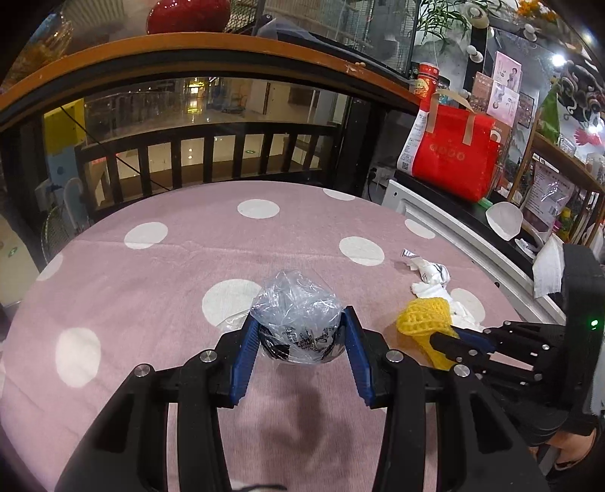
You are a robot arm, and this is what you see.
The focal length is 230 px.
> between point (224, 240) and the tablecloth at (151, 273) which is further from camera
My answer is point (224, 240).
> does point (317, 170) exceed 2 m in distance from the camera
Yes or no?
no
